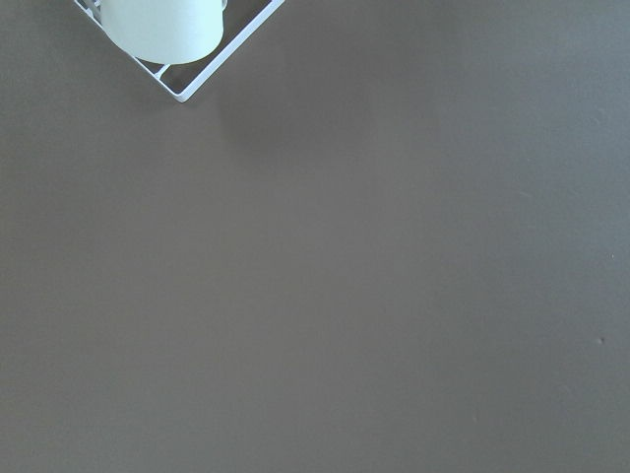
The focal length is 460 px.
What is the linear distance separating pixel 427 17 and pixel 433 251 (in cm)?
20.2

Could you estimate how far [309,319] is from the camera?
14.73 inches

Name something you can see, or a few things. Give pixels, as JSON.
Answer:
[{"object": "wire rack", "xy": [180, 97]}]

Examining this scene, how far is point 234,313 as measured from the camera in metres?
0.37

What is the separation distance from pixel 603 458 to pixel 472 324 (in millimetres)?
154

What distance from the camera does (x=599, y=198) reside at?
387 millimetres

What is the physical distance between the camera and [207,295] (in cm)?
37.3

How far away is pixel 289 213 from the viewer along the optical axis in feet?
1.25

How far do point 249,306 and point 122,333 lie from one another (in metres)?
0.10

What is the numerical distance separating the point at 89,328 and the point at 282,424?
17.3 cm

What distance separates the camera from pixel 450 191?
1.261 feet

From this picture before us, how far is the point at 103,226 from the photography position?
37.5 centimetres

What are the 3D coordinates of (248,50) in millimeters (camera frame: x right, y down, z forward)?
(-57, -159, 387)

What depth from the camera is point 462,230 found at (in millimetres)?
383

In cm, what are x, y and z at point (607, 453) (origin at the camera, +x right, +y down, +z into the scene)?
(24.0, 17.6, 37.3)

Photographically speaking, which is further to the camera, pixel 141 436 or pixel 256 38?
pixel 256 38
